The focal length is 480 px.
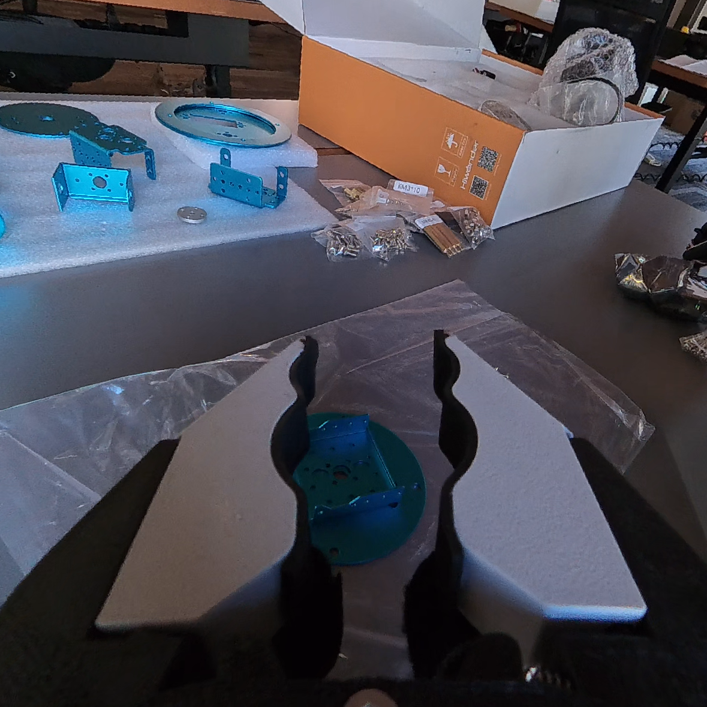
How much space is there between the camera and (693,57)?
7.812ft

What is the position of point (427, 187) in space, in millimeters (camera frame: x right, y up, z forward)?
(76, 159, 481)

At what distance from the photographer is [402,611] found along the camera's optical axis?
0.572 ft

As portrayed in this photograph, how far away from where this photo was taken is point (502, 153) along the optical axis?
412 mm

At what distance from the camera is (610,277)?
16.60 inches

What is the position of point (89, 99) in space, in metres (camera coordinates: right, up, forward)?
(-0.263, 0.254, 0.526)

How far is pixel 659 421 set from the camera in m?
0.282

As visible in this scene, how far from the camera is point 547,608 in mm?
60

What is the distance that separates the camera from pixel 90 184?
0.358 metres

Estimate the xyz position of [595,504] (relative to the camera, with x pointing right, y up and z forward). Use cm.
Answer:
(4.0, -2.5, 7.6)

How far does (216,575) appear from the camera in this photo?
0.067 m

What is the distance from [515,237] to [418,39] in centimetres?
37.8

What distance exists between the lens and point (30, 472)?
18.0cm
